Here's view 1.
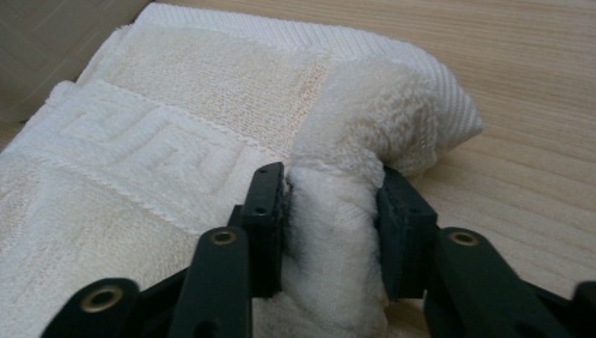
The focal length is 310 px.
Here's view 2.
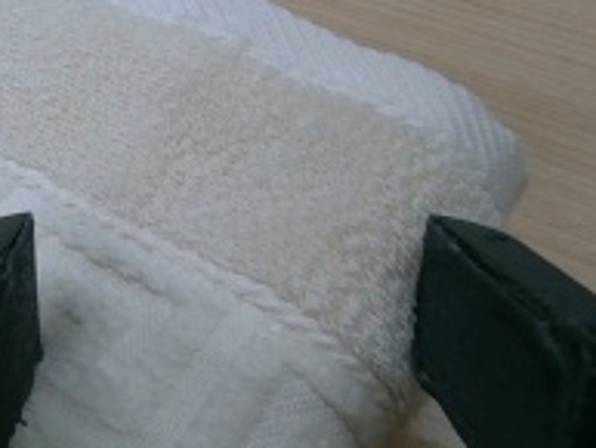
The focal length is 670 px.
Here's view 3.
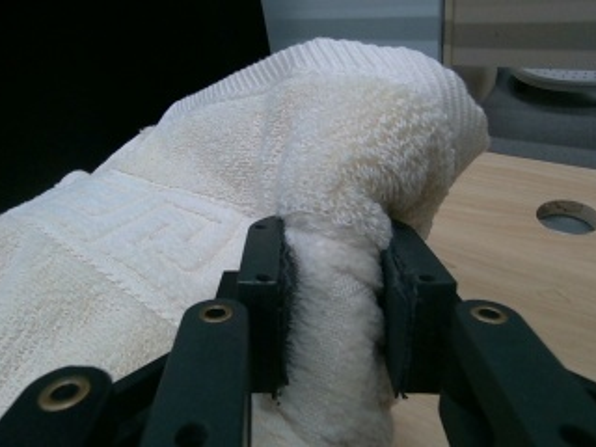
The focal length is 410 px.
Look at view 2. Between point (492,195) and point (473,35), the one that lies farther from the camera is point (473,35).
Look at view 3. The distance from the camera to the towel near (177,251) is 4 inches.
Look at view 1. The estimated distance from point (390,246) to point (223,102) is 3 inches.
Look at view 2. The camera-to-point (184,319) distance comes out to 4 inches.
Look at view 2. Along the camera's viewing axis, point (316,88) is 5 inches out.
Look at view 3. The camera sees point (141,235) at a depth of 4 inches.
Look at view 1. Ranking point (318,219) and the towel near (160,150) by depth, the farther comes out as the towel near (160,150).
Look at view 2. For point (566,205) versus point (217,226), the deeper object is point (566,205).
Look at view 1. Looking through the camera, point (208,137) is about 4 inches away.
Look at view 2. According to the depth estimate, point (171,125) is 4 inches from the camera.
